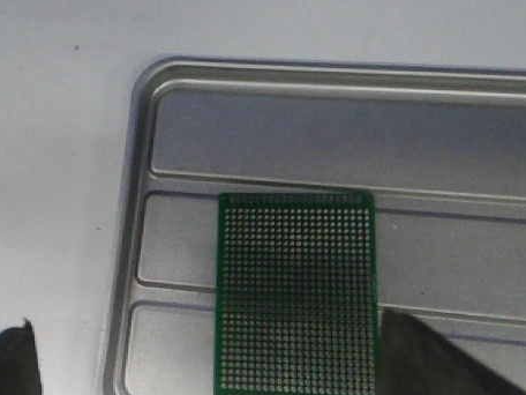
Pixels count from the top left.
Question: Once the photo is flipped top to bottom, which side of the frame holds the tray at (179, 325), left or right?
a) left b) right
Answer: a

Question: A person stands in front of the camera, facing it. Which of their hands, left or right, is farther from the tray at (179, 325)?
a) left b) right
Answer: a

